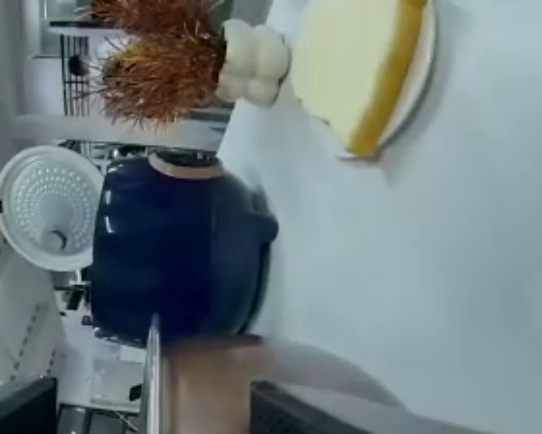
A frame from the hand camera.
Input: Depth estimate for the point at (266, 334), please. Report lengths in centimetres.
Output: About 32.4 cm
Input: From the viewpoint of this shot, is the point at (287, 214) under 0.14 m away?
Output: No
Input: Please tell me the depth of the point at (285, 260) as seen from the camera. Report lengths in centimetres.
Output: About 31.4 cm
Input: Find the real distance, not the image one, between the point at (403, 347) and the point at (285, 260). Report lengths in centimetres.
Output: About 17.0 cm
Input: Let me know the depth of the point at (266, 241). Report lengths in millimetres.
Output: About 345 mm
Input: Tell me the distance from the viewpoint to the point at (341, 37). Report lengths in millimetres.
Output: About 189 mm
